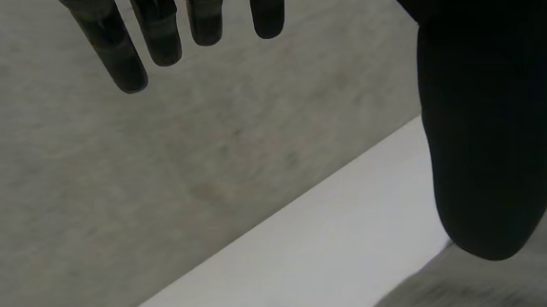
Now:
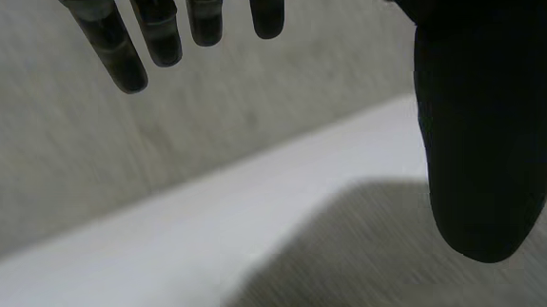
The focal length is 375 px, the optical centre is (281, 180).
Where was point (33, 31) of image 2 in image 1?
[88, 121]
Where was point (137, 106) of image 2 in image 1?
[186, 169]
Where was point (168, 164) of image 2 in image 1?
[223, 218]
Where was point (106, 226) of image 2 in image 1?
[177, 288]
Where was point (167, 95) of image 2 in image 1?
[211, 153]
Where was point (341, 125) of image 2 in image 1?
[377, 148]
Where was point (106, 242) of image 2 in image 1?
[184, 305]
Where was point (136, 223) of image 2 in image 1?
[207, 281]
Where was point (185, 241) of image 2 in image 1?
[264, 292]
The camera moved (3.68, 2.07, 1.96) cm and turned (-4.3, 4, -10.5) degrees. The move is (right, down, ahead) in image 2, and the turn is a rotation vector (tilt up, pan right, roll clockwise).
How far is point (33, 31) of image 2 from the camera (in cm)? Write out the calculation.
Match in image 1: (88, 121)
Lens distortion: small
With the camera's turn undone = (88, 121) rotated by (4.3, -4, 10.5) degrees = (67, 50)
Disparity in x = 67 − 33 = 34 px
Pixels from centre = 67 − 281 = -214 px
Depth = (focal length × move right − pixels from centre × move ahead) ÷ disparity = (375 × 3.68 − (-214) × 1.96) ÷ 34 = (1380 − (-419.44)) ÷ 34 = 1799.44 ÷ 34 = 52.9 cm
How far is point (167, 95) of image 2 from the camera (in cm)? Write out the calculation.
Match in image 1: (211, 153)
Lens distortion: small
With the camera's turn undone = (211, 153) rotated by (4.3, -4, 10.5) degrees = (192, 109)
Disparity in x = 192 − 167 = 25 px
Pixels from centre = 192 − 281 = -89 px
Depth = (focal length × move right − pixels from centre × move ahead) ÷ disparity = (375 × 3.68 − (-89) × 1.96) ÷ 25 = (1380 − (-174.44)) ÷ 25 = 1554.44 ÷ 25 = 62.2 cm
